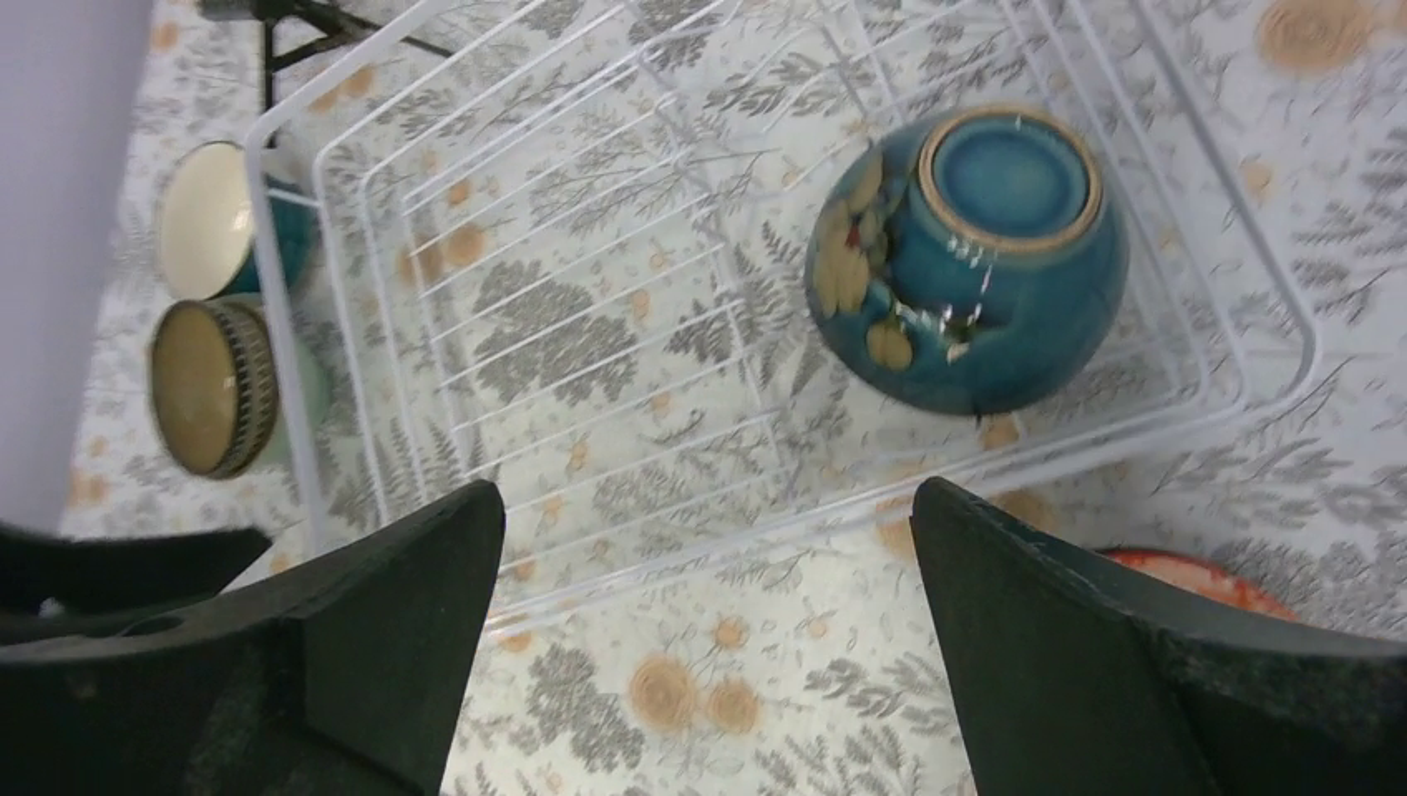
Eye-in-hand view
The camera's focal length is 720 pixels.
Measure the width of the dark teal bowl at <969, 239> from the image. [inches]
4.2 inches
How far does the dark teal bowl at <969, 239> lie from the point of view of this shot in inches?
9.0 inches
